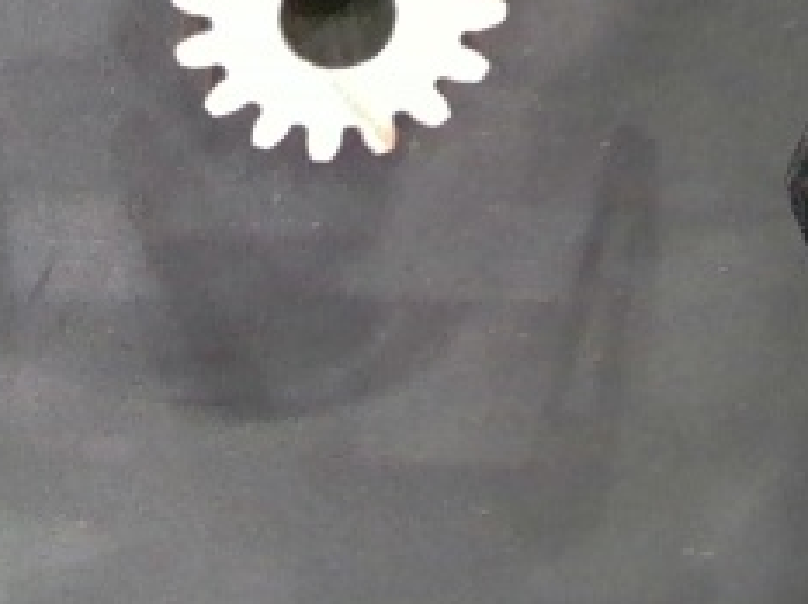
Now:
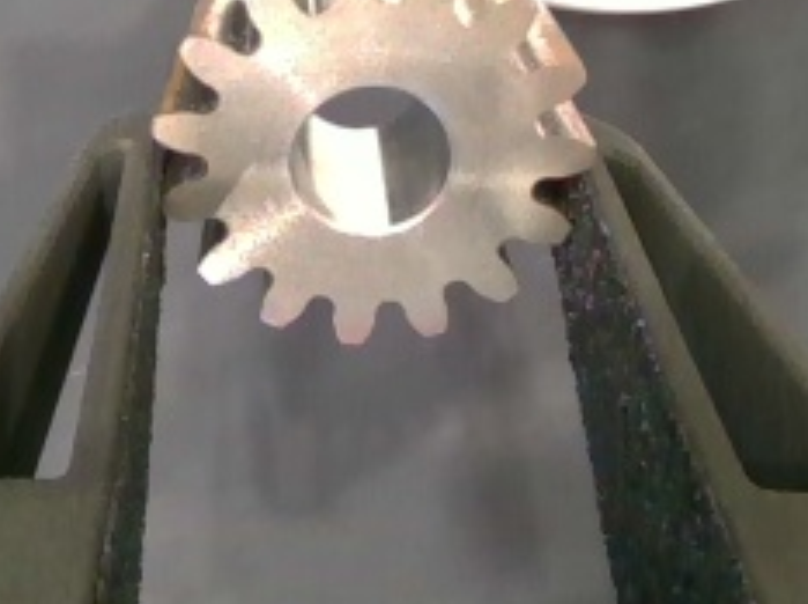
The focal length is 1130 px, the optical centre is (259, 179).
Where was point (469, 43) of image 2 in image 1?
moved
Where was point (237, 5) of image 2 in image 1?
on the gripper
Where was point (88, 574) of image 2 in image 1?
on the gripper
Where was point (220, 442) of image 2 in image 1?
[502, 119]
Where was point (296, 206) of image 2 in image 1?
moved
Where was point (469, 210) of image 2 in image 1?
moved
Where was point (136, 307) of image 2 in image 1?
on the gripper
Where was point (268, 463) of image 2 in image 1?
[552, 159]
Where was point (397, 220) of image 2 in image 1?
moved
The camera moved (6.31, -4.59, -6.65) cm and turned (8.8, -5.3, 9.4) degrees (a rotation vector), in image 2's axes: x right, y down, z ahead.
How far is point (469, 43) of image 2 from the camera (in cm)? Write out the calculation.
Same point in image 1: it moved, so can't triangulate
Depth ~ 10.3 cm
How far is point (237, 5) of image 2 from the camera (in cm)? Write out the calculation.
Same point in image 1: it moves with the camera, so can't triangulate
Depth ~ 10.8 cm
